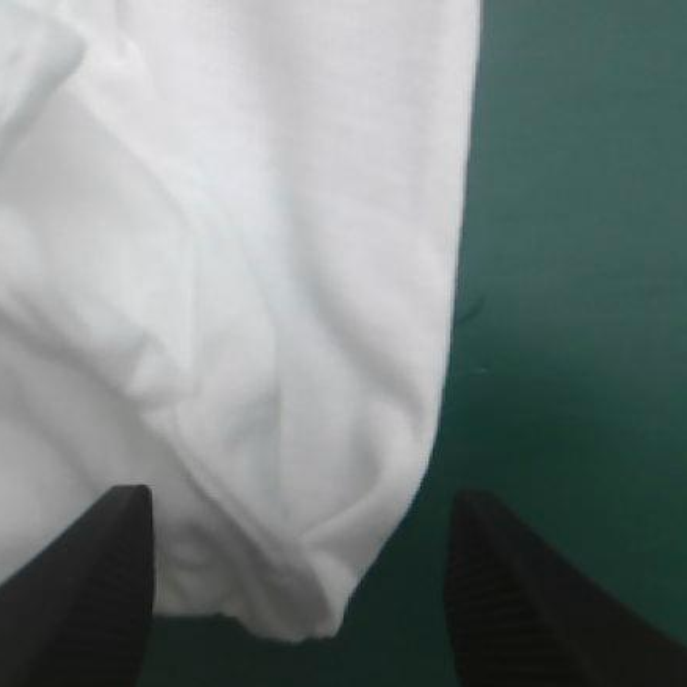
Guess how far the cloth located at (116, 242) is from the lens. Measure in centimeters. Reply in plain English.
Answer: The estimated depth of the cloth located at (116, 242) from the camera is 13.3 cm.
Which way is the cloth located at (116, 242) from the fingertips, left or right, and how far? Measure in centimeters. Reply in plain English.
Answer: Compared with the fingertips, the cloth located at (116, 242) sits off to the side by 3.1 cm to the left.
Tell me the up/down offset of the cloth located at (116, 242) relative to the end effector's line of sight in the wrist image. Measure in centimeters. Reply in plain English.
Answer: Looking through the wrist camera, the vertical separation between the gripper's forward line and the cloth located at (116, 242) is 4.2 cm up.
